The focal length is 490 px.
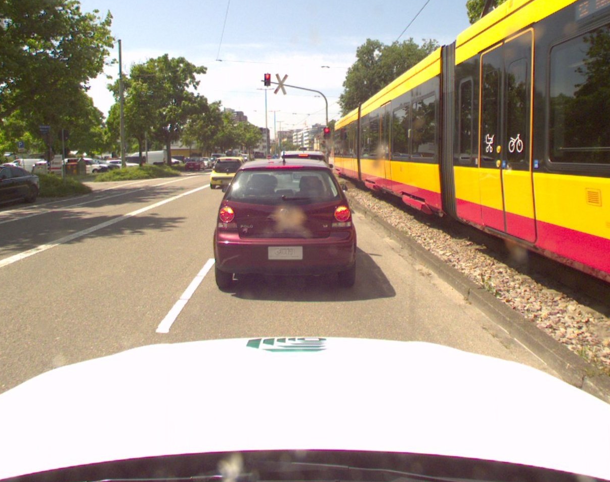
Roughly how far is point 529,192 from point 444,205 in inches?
130

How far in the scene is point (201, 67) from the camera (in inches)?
1936

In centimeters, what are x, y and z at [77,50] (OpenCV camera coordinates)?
(-1000, -817, 1988)

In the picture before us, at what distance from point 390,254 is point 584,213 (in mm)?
3507

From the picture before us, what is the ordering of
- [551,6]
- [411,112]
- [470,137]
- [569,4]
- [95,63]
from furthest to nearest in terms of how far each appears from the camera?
[95,63] → [411,112] → [470,137] → [551,6] → [569,4]

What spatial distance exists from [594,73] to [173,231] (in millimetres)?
7497

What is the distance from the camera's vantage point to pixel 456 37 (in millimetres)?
7512

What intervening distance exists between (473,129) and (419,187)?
3.03m

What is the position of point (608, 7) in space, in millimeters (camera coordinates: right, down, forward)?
(2523, -1915, 3948)

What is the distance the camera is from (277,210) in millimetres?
5266

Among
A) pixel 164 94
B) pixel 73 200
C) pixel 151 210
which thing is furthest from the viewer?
pixel 164 94

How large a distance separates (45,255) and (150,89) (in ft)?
123

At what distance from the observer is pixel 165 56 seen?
46.6 meters

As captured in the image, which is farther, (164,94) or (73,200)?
(164,94)

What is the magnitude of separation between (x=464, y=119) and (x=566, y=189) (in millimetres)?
2892

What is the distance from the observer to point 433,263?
6680 millimetres

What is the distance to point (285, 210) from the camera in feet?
17.4

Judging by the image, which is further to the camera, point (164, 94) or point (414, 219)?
point (164, 94)

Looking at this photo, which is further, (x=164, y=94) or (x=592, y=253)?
(x=164, y=94)

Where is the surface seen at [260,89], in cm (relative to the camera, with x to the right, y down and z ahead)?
(-609, -1985, 6276)

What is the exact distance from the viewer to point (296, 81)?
28927 millimetres

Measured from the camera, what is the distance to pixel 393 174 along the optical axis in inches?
503

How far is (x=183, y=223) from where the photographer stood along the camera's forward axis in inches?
434
